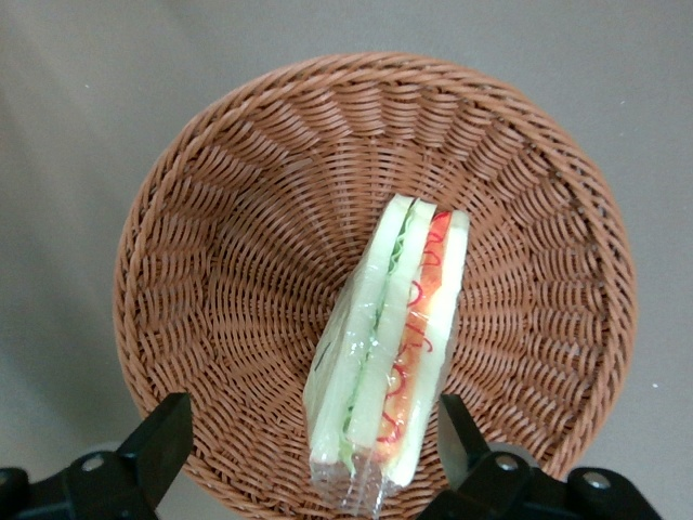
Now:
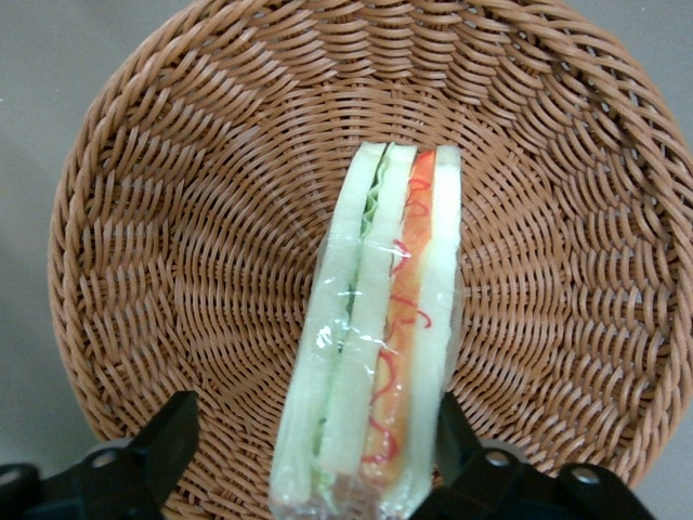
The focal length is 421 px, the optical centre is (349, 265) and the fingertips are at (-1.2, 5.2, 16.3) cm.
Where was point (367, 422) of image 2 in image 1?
[381, 413]
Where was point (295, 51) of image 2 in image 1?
[357, 112]
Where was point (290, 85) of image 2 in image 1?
[345, 133]
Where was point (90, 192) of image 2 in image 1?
[170, 190]
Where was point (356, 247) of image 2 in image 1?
[384, 282]
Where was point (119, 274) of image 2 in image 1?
[172, 258]
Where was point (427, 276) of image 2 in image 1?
[433, 313]
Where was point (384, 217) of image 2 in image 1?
[407, 260]
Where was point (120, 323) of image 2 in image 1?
[164, 298]
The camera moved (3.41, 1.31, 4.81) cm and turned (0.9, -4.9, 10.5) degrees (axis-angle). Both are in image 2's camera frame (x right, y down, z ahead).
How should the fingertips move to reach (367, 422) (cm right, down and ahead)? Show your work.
Match in image 1: (381, 413)
Lens distortion: small
With the camera's turn undone = (381, 413) rotated by (-0.9, 4.9, -10.5) degrees = (445, 411)
Shift in x = 445 − 367 = 78 px
Pixels from centre = 445 − 349 = 96 px
Depth = (focal length × move right − pixels from centre × move ahead) / shift = (421 × 3.41 − 96 × 4.81) / 78 = (1435.61 − 461.76) / 78 = 973.85 / 78 = 12.5 cm
Right of the camera = (x − centre x) × depth / focal length = (367 − 349) × 12.5 / 421 = 0.5 cm
Down from the camera = (y − centre y) × depth / focal length = (422 − 265) × 12.5 / 421 = 4.7 cm
Offset = (right, down, depth) − fingertips = (0.5, 4.7, 12.5) − (-1.2, 5.2, 16.3) = (1.7, -0.5, -3.8) cm
If I closed now, would that point be between the fingertips? maybe
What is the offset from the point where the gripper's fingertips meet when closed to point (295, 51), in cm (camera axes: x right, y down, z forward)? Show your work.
Match in image 1: (357, 112)
Lens distortion: small
With the camera's turn undone = (357, 112) rotated by (-0.9, 4.9, -10.5) degrees = (365, 117)
Shift in x = 365 − 295 = 70 px
Pixels from centre = 365 − 349 = 16 px
Depth = (focal length × move right − pixels from centre × move ahead) / shift = (421 × 3.41 − 16 × 4.81) / 70 = (1435.61 − 76.96) / 70 = 1358.65 / 70 = 19.4 cm
Right of the camera = (x − centre x) × depth / focal length = (295 − 349) × 19.4 / 421 = -2.5 cm
Down from the camera = (y − centre y) × depth / focal length = (51 − 265) × 19.4 / 421 = -9.9 cm
Offset = (right, down, depth) − fingertips = (-2.5, -9.9, 19.4) − (-1.2, 5.2, 16.3) = (-1.3, -15.1, 3.1) cm
If I closed now, would that point be between the fingertips? no
